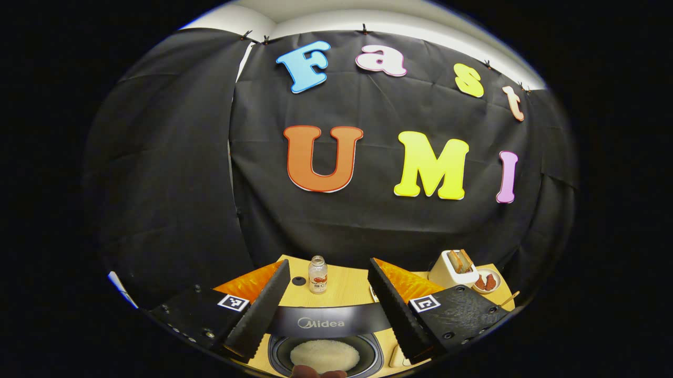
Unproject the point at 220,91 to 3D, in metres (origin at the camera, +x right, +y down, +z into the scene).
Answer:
(-0.504, -0.492, 0.472)

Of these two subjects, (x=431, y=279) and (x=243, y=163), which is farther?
(x=243, y=163)

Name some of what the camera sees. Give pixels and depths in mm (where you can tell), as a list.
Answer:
- white toaster (449,270): 371 mm
- rice cooker (326,344)
- small bottle (317,274): 418 mm
- wooden table (346,286): 500 mm
- plate (486,282)

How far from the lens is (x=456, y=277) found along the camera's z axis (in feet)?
1.070

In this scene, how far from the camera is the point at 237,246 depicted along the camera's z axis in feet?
2.310

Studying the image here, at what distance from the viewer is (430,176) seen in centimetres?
58.2

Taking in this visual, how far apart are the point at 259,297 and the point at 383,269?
0.095 m

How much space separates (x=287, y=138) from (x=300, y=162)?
0.128 m

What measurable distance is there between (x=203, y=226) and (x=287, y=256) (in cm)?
40.3

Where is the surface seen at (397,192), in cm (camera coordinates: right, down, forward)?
(23.8, 1.1, 61.4)

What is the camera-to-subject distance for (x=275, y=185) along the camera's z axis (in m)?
0.667

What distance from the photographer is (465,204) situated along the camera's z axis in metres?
0.574

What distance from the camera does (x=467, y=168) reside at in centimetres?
54.3

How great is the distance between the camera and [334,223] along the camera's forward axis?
66.5 cm

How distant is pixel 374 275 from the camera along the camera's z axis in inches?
4.83

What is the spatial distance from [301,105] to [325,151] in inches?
9.94

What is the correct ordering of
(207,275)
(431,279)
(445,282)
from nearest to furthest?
(445,282) < (431,279) < (207,275)

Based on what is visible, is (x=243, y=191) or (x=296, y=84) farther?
(x=243, y=191)
